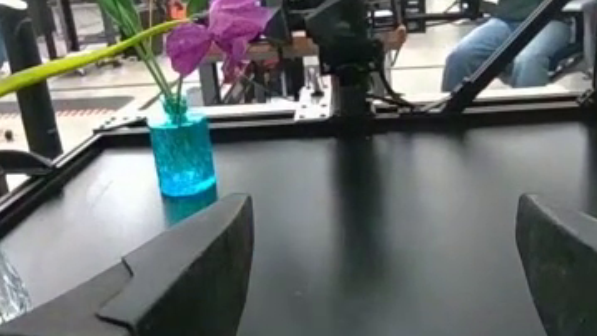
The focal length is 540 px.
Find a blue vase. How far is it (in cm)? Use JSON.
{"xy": [182, 150], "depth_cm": 58.6}
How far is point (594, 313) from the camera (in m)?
0.08
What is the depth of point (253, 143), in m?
0.76
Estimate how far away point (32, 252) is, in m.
0.51
